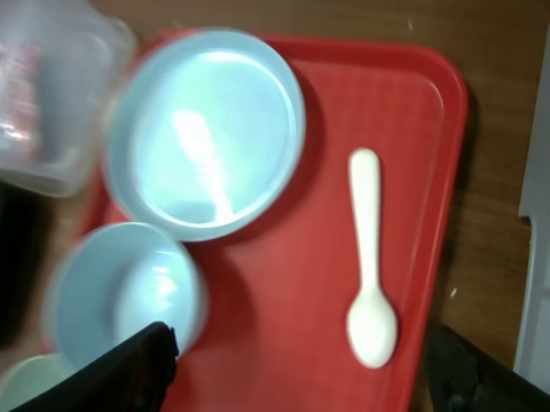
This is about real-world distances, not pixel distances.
Query: Straight-line distance, the spot at (122,213) to the spot at (471,237)?
Result: 29cm
Query: Between the spot at (174,283) and the spot at (494,182), what's closest to the camera?
Result: the spot at (494,182)
Query: I'm trying to figure out if the spot at (502,353) or the spot at (189,332) is closer to the camera. Which?
Result: the spot at (502,353)
Query: Give the depth of the spot at (471,237) relative to the camera.
Result: 25cm
Query: What is the true 3D distance from the spot at (174,283) to the spot at (502,353)?
Result: 24cm
Query: How far does the spot at (122,213) lie from the point of view of this shot?
Result: 35cm
